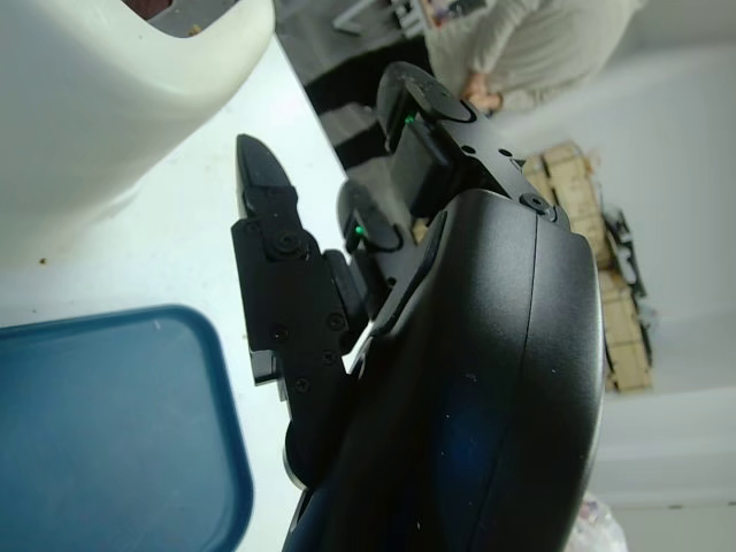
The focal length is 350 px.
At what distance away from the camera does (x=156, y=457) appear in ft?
0.675

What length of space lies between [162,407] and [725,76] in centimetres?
391.5

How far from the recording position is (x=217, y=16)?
11.8cm

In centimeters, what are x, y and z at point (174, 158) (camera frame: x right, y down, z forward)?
(-15.4, -9.5, 29.0)

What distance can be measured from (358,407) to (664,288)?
376.0 cm

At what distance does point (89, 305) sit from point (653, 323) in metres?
3.837

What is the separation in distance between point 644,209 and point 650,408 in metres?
1.702

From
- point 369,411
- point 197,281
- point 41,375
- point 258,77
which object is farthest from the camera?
point 258,77

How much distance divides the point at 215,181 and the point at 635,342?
3.482 meters

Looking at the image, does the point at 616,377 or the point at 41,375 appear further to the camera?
the point at 616,377

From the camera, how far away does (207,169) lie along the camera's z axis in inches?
12.51

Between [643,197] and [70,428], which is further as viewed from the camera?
[643,197]

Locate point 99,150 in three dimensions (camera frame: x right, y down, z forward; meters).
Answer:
(-0.077, -0.036, 0.102)

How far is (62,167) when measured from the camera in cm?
10.7

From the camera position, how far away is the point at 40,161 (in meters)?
0.102

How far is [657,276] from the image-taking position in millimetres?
2854

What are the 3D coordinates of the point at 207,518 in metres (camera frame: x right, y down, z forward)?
(-0.096, 0.158, 0.220)

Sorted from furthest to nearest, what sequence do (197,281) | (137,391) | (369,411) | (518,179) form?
(197,281) → (137,391) → (518,179) → (369,411)

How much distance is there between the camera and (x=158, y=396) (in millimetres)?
216

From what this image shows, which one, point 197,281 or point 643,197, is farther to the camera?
point 643,197

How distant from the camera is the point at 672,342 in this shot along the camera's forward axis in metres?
2.861

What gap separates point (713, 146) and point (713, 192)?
1.129ft

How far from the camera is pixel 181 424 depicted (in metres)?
0.223
